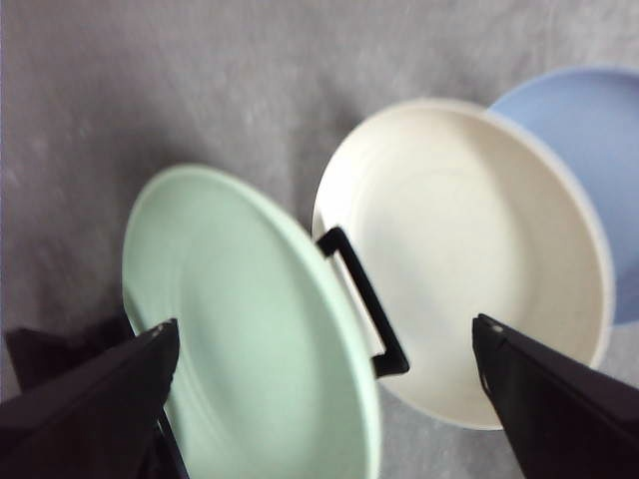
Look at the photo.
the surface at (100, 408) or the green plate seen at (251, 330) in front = The surface at (100, 408)
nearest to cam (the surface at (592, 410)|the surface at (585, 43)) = The surface at (592, 410)
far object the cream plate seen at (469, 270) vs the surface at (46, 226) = The surface at (46, 226)
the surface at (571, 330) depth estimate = 8.9 in
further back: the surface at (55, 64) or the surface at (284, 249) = The surface at (55, 64)
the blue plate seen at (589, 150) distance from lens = 13.5 in
